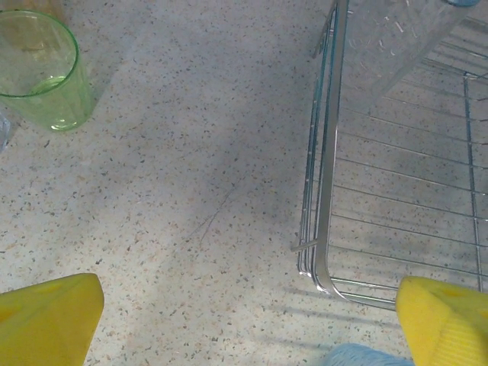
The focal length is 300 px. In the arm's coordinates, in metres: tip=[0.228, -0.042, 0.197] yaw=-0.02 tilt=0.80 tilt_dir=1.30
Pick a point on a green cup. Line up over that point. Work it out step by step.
Green cup: at (42, 69)
Going straight down, the gripper lands at: (198, 278)
Gap right in the picture: about -0.153 m
Gap up in the picture: about 0.183 m
Picture right, in the arm's axes = (cos(yaw), sin(yaw)) = (cos(-0.02), sin(-0.02)) = (1.000, -0.020)
Picture up, in the arm's axes = (-sin(yaw), cos(yaw)) = (0.020, 1.000)
Move = gap right * picture right + gap up * picture up = -0.153 * (1.000, -0.020) + 0.183 * (0.020, 1.000) = (-0.149, 0.186) m
Target = tip + move = (0.228, -0.042) + (-0.149, 0.186) = (0.079, 0.144) m
Distance to move = sqrt((-0.149)^2 + 0.186^2) = 0.238 m
Lined up before the move (within 0.02 m)? 0.238 >= 0.02, so no
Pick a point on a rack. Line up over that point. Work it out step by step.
Rack: at (328, 191)
Going straight down, the gripper lands at: (198, 278)
Gap right in the picture: about 0.072 m
Gap up in the picture: about 0.056 m
Picture right, in the arm's axes = (cos(yaw), sin(yaw)) = (cos(-0.02), sin(-0.02)) = (1.000, -0.020)
Picture up, in the arm's axes = (-sin(yaw), cos(yaw)) = (0.020, 1.000)
Move = gap right * picture right + gap up * picture up = 0.072 * (1.000, -0.020) + 0.056 * (0.020, 1.000) = (0.073, 0.055) m
Target = tip + move = (0.228, -0.042) + (0.073, 0.055) = (0.301, 0.013) m
Distance to move = sqrt(0.073^2 + 0.055^2) = 0.091 m
Lined up before the move (within 0.02 m)? 0.091 >= 0.02, so no
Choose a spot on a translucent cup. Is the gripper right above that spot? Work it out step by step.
Translucent cup: at (389, 46)
Going straight down, the gripper lands at: (198, 278)
Gap right in the picture: about 0.142 m
Gap up in the picture: about 0.189 m
Picture right, in the arm's axes = (cos(yaw), sin(yaw)) = (cos(-0.02), sin(-0.02)) = (1.000, -0.020)
Picture up, in the arm's axes = (-sin(yaw), cos(yaw)) = (0.020, 1.000)
Move = gap right * picture right + gap up * picture up = 0.142 * (1.000, -0.020) + 0.189 * (0.020, 1.000) = (0.146, 0.186) m
Target = tip + move = (0.228, -0.042) + (0.146, 0.186) = (0.374, 0.144) m
Distance to move = sqrt(0.146^2 + 0.186^2) = 0.236 m
Lined up (within 0.02 m)? 0.236 >= 0.02, so no
